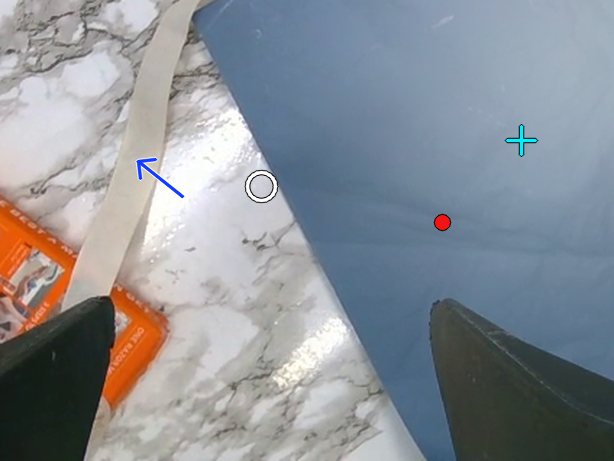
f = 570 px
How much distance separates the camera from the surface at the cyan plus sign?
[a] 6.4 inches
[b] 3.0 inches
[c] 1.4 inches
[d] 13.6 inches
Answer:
d
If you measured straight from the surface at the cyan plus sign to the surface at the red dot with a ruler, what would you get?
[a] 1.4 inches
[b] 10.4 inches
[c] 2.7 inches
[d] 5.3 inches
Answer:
c
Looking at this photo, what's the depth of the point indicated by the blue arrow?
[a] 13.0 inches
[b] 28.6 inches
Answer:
a
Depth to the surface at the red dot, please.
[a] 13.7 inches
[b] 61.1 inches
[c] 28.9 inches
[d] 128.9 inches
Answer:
a
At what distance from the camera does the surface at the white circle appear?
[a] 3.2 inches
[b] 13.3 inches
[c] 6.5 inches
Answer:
b
